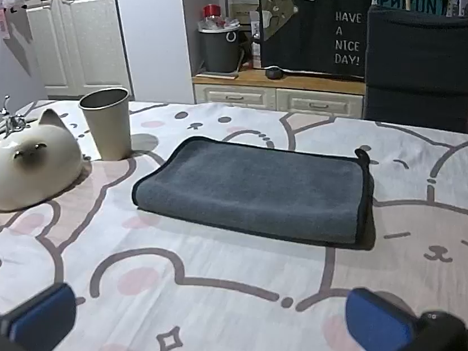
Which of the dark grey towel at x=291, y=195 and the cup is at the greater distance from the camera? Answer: the cup
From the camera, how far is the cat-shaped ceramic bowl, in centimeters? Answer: approx. 57.0 centimetres
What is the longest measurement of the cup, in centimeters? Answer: approx. 12.1 centimetres
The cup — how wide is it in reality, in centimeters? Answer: approx. 6.7 centimetres
